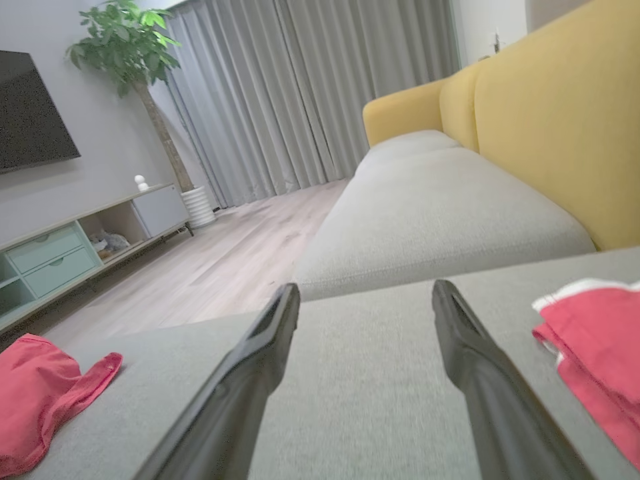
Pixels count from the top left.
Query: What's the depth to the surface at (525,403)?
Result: Estimated at 0.06 m.
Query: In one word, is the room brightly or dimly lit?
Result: Brightly
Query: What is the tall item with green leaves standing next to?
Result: It is standing next to the grey curtains.
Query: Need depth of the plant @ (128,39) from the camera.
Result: Maybe 2.84 m.
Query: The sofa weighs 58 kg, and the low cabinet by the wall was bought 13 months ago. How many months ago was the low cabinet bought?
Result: The low cabinet was bought 13 months ago.
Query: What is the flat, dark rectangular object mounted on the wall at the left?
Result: A television
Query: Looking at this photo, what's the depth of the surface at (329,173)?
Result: Somewhere near 3.81 m.
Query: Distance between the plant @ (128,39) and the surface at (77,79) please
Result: That's roughly 0.51 m.
